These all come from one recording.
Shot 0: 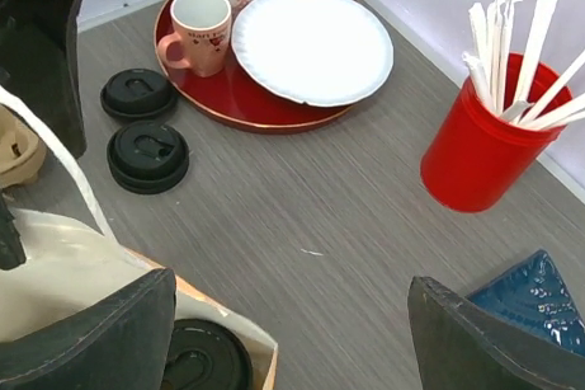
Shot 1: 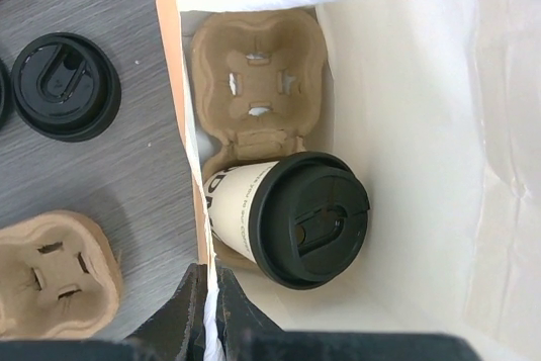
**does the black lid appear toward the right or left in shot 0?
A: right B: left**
B: left

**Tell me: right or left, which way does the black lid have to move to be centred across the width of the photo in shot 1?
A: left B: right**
B: right

